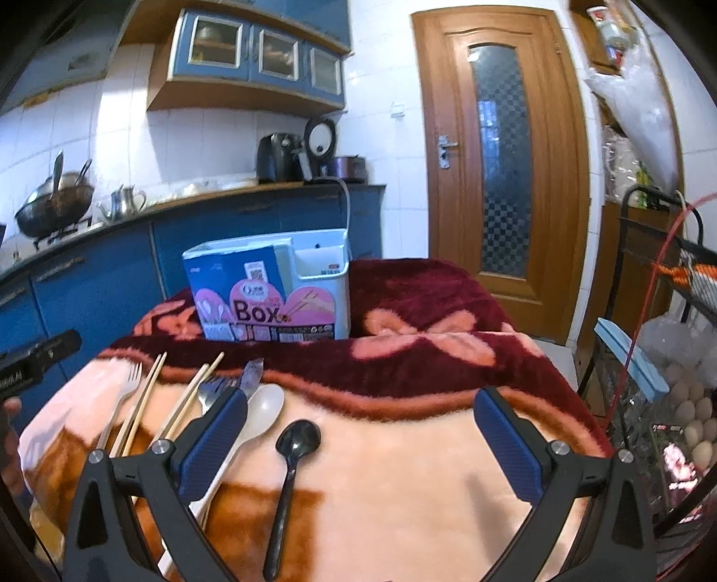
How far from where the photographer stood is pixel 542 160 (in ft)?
3.13

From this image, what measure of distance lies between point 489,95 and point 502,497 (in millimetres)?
1552

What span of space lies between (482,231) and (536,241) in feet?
0.95

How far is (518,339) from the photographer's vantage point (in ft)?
0.86

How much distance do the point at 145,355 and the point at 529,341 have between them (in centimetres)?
45.5

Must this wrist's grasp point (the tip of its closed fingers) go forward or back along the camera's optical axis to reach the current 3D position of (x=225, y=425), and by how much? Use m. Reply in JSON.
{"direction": "back", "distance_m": 0.045}

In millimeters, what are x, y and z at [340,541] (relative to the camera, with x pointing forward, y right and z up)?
(102, -9, -116)

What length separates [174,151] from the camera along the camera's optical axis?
2.911ft

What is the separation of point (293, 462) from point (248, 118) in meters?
1.63

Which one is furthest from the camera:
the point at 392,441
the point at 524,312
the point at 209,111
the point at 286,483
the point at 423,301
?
the point at 524,312

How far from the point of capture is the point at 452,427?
0.17 metres

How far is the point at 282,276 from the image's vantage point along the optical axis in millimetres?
258

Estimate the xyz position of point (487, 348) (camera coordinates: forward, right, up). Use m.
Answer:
(0.250, 0.127, -0.038)

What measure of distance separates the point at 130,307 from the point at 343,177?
1170 millimetres

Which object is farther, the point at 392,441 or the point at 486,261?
the point at 486,261

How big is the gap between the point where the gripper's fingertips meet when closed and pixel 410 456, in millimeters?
66

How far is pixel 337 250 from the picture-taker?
12.36 inches

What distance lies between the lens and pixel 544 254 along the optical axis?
1134mm

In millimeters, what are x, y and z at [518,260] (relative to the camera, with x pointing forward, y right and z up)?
(1230, 821, 258)

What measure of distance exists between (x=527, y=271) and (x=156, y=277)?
1.55 metres

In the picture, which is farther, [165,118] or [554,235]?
[554,235]

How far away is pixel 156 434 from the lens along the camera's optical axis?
6.10 inches

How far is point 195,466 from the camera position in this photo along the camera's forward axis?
60 mm

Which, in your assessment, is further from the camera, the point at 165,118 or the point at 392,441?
the point at 165,118

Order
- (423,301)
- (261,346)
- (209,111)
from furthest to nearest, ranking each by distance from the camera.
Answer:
(209,111), (423,301), (261,346)

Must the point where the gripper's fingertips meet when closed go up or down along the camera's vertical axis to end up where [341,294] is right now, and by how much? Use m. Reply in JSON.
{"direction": "up", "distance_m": 0.054}

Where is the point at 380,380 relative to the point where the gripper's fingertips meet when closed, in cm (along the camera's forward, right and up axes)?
(9.6, 1.7, -2.2)
